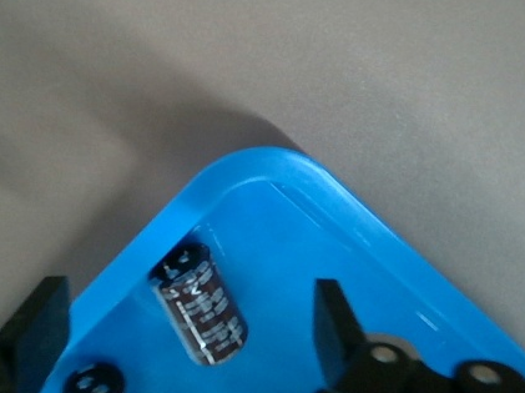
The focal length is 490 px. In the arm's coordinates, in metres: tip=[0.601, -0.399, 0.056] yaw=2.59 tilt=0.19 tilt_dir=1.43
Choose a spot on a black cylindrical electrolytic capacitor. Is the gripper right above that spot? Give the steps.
Black cylindrical electrolytic capacitor: at (190, 290)
Going straight down, the gripper lands at: (188, 245)
Gap right in the image ≈ 0.000 m
Gap up in the image ≈ -0.014 m
Image right, in the arm's axes = (cos(yaw), sin(yaw)) = (cos(2.59), sin(2.59)) = (-0.852, 0.524)
Image up, in the arm's axes = (-sin(yaw), cos(yaw)) = (-0.524, -0.852)
Move = gap right × image right + gap up × image up = 0.000 × (-0.852, 0.524) + (-0.014) × (-0.524, -0.852) = (0.007, 0.012) m
New position = tip + move = (0.601, -0.399) + (0.007, 0.012) = (0.608, -0.387) m
Length of the move = √(0.007² + 0.012²) = 0.014 m
Lined up (within 0.02 m)? 0.014 < 0.02, so yes
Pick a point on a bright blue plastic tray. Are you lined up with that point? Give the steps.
Bright blue plastic tray: at (282, 227)
Going straight down, the gripper lands at: (188, 245)
Gap right in the image ≈ 0.045 m
Gap up in the image ≈ -0.002 m
Image right, in the arm's axes = (cos(yaw), sin(yaw)) = (cos(2.59), sin(2.59)) = (-0.852, 0.524)
Image up, in the arm's axes = (-sin(yaw), cos(yaw)) = (-0.524, -0.852)
Move = gap right × image right + gap up × image up = 0.045 × (-0.852, 0.524) + (-0.002) × (-0.524, -0.852) = (-0.037, 0.025) m
New position = tip + move = (0.601, -0.399) + (-0.037, 0.025) = (0.564, -0.374) m
Length of the move = √((-0.037)² + 0.025²) = 0.045 m
Lined up (within 0.02 m)? 0.045 ≥ 0.02, so no
